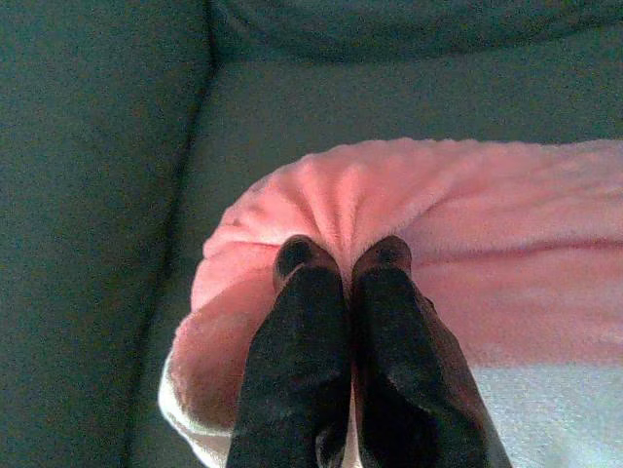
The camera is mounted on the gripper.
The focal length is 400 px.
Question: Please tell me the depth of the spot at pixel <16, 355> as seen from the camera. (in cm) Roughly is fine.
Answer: Roughly 19 cm.

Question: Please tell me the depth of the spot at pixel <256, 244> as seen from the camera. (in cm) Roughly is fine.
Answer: Roughly 12 cm.

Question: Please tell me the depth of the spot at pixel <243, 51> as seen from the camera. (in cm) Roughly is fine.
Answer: Roughly 42 cm.

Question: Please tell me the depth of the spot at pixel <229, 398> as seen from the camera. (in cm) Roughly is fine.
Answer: Roughly 7 cm.

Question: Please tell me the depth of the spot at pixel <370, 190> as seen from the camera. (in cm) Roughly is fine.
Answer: Roughly 11 cm.

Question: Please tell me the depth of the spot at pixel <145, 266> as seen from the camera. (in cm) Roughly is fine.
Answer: Roughly 28 cm.

